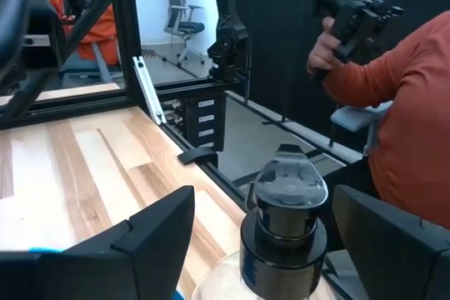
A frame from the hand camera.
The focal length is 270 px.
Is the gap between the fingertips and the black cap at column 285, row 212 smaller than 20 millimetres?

nope

